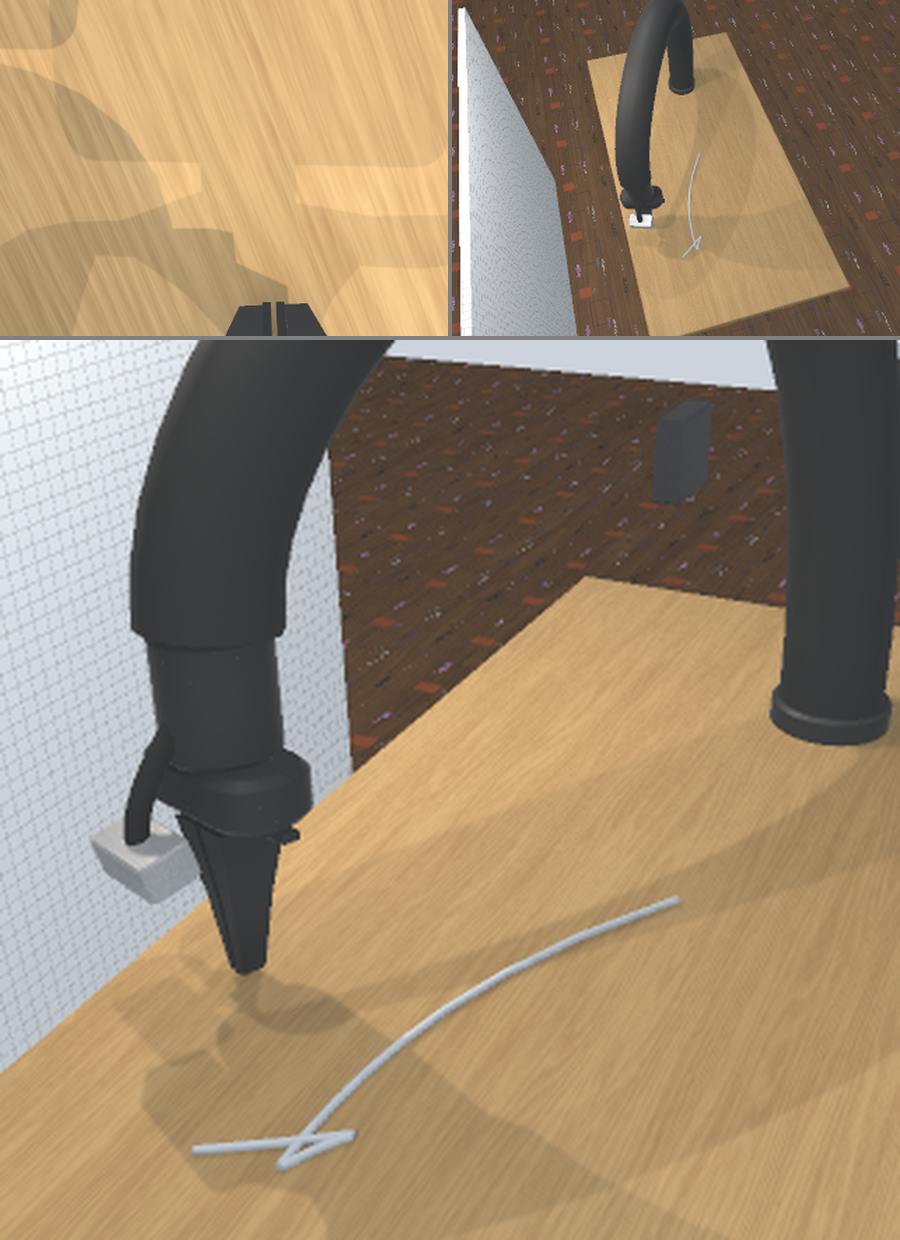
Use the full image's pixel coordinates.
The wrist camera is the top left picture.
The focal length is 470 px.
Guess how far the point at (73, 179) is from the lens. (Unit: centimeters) Approximately 9 centimeters.
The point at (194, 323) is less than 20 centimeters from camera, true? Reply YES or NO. YES.
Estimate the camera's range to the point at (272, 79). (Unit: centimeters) Approximately 8 centimeters.
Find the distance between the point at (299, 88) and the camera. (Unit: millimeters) Approximately 82 millimeters.
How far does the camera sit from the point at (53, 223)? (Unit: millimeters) Approximately 95 millimeters.
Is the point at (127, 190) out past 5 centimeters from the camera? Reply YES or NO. YES.
